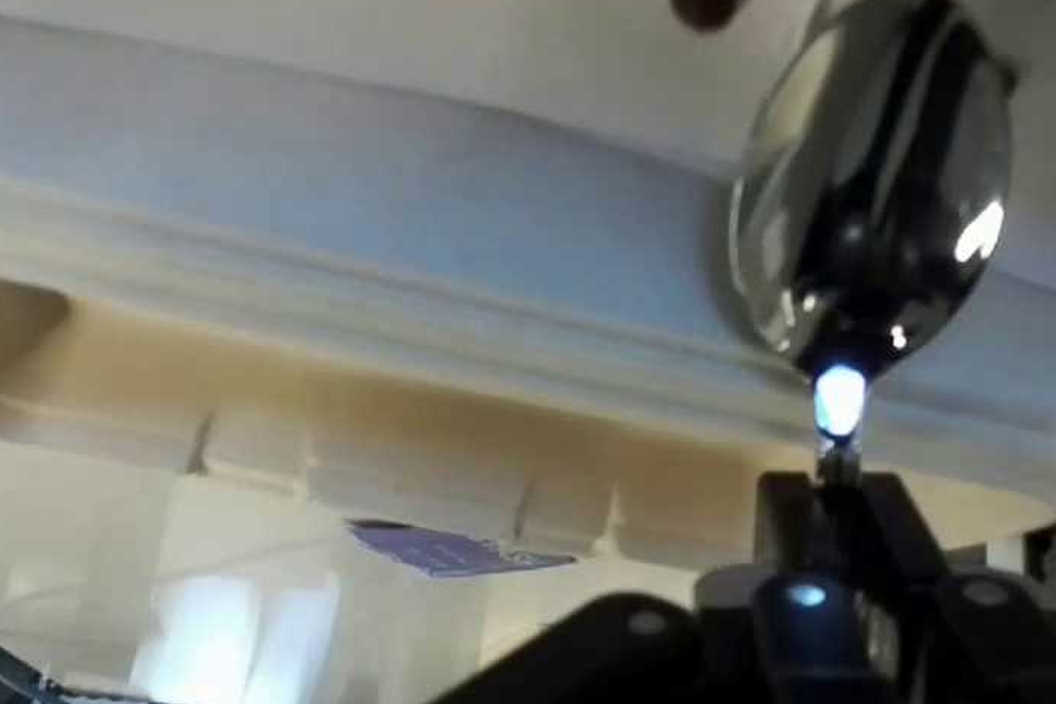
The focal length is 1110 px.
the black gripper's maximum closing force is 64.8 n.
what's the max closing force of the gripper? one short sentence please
the gripper's maximum closing force is 64.8 n.
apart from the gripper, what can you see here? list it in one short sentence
there's a shiny metal spoon, a pale ridged edge with a bluish band, a torn-looking purple piece and a bit of something dark red at the top.
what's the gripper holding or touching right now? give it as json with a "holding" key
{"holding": "spoon"}
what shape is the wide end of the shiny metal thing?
a rounded oval
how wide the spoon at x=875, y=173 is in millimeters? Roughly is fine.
37 mm
